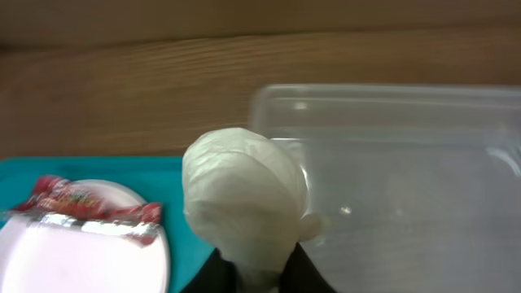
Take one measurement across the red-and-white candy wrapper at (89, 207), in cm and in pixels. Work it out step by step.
Actual size ≈ 13.1 cm
Edges: (30, 196), (159, 222)
Size in pixels = √((159 − 30)² + (222 − 196)²) = 132 px
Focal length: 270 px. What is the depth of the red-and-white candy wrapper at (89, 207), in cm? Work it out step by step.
Distance = focal length × actual size / size in pixels = 270 × 13.1 / 132 = 26.8 cm
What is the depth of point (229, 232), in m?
0.087
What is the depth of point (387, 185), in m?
0.292
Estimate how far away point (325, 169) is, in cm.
30.0
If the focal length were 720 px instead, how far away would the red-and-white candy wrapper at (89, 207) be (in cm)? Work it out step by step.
Distance = focal length × actual size / size in pixels = 720 × 13.1 / 132 = 71.5 cm
